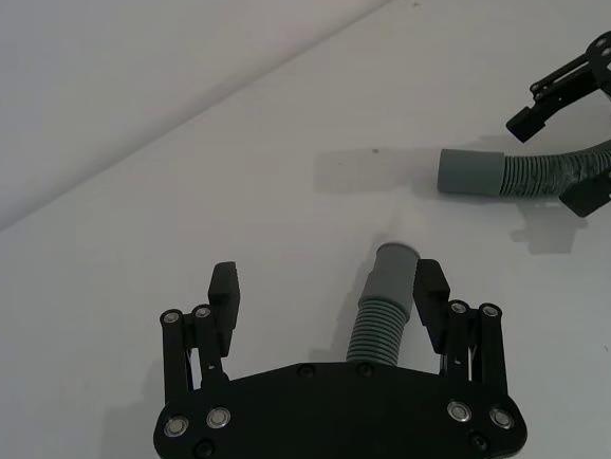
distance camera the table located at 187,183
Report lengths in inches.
12.1 inches from the camera.
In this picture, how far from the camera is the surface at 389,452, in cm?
Roughly 8.7 centimetres from the viewpoint.
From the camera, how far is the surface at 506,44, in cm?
Somewhere near 40.4 centimetres.
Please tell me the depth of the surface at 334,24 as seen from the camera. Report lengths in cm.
The depth is 48.1 centimetres.
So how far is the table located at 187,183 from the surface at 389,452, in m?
I get 0.257 metres.
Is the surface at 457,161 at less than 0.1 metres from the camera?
No.
